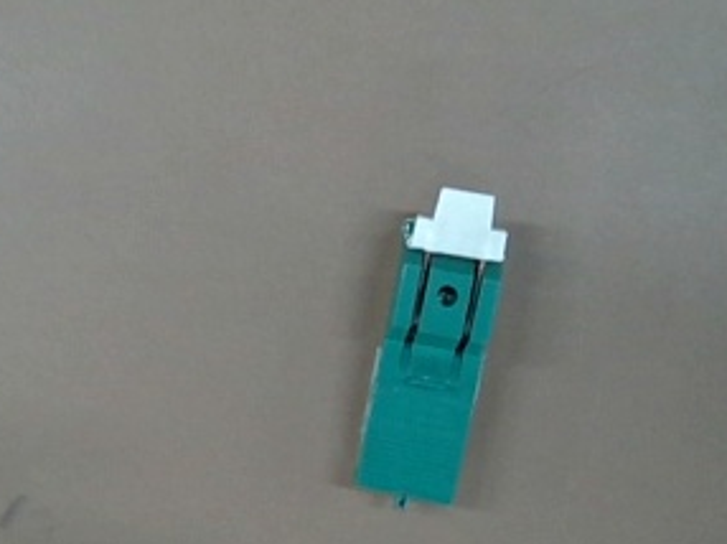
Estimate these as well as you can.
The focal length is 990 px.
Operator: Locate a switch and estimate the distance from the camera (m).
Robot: [435, 352], 0.423 meters
